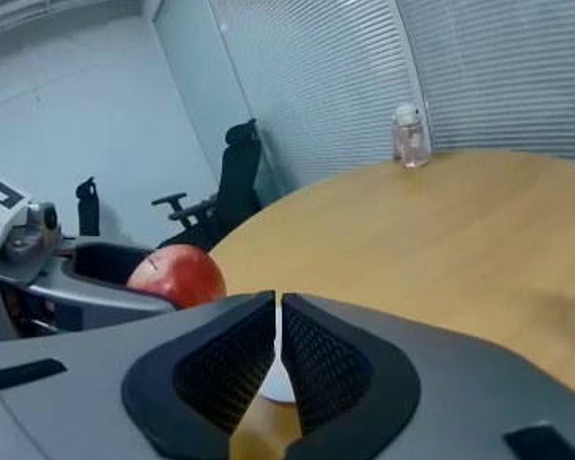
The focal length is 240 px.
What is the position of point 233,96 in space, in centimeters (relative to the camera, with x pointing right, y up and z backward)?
(-37.2, 90.3, -143.6)

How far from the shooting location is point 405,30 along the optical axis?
0.582 meters

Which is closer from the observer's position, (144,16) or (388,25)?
(388,25)

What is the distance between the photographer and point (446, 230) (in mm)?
388

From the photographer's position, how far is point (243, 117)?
149.0 centimetres

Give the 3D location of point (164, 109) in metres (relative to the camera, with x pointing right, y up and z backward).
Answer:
(-1.242, 1.157, -1.993)

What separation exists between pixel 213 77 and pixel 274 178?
0.900 meters

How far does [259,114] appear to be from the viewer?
136.5cm

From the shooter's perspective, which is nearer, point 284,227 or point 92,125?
point 284,227

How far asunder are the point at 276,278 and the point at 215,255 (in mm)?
212

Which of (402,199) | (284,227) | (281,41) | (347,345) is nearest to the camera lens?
(347,345)

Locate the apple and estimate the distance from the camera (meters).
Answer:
[178,276], 0.163 meters

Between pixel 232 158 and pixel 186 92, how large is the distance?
1043mm

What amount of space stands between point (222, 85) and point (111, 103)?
4.174 ft

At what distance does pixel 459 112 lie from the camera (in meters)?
0.647

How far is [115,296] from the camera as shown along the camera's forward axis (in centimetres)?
12.8

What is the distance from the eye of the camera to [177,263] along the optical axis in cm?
16.9

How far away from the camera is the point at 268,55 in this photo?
1041 millimetres
